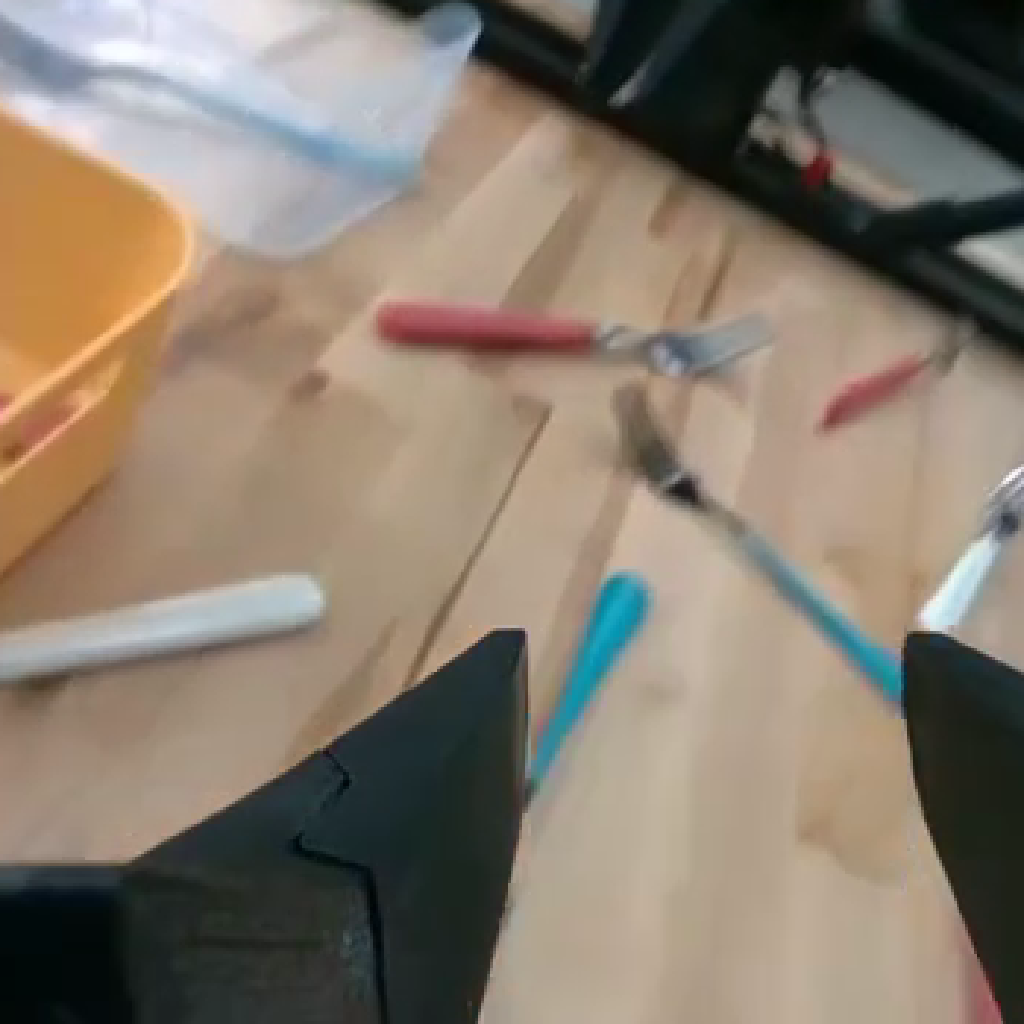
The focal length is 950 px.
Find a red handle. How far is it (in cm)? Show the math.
Location: (412, 321)
Edges: (376, 321), (596, 333)
Apparent span = sqrt((596 - 376)**2 + (333 - 321)**2) = 220 px
Physical span ~ 9.8 cm
Depth = focal length * physical span / apparent span = 950 * 9.8 / 220 = 42.3 cm
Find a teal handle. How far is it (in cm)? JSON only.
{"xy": [620, 608], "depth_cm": 33.4}
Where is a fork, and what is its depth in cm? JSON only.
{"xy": [1019, 494], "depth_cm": 50.9}
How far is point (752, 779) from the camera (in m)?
0.314
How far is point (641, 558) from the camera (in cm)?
36.1
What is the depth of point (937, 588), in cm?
42.5
